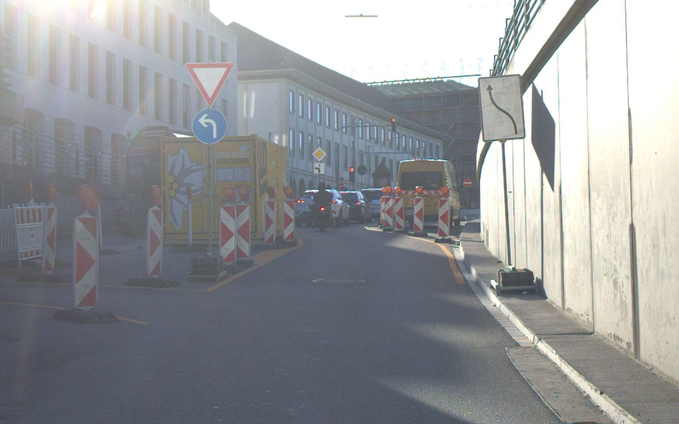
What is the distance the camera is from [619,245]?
11566 millimetres

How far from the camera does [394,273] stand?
74.7ft

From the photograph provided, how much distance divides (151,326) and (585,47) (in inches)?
217

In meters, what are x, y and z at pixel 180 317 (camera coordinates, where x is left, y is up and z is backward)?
(1.86, -1.22, -14.97)

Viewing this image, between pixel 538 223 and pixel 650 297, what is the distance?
8085mm

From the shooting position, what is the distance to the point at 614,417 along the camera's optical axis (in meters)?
8.64

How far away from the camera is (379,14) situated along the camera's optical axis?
62524mm

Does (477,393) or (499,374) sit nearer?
(477,393)

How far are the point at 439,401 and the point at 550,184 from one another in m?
8.44

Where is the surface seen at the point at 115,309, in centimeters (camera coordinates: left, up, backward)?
(278, -120, -1591)

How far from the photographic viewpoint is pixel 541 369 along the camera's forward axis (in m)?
10.8

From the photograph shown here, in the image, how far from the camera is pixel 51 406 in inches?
348

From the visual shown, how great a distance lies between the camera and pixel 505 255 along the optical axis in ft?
84.9

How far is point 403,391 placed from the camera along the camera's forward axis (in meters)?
9.67

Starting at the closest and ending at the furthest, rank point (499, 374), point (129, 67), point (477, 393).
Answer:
point (477, 393)
point (499, 374)
point (129, 67)

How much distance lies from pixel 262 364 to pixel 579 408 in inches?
123

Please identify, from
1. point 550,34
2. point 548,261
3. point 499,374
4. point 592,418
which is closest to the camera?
point 592,418

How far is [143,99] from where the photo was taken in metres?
66.8

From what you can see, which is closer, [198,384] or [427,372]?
[198,384]

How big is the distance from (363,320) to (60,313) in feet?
11.7

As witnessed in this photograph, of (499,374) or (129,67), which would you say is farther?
(129,67)

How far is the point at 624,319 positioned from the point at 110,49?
53.3 meters

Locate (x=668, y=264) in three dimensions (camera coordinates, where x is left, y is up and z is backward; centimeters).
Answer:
(-245, -39, -957)
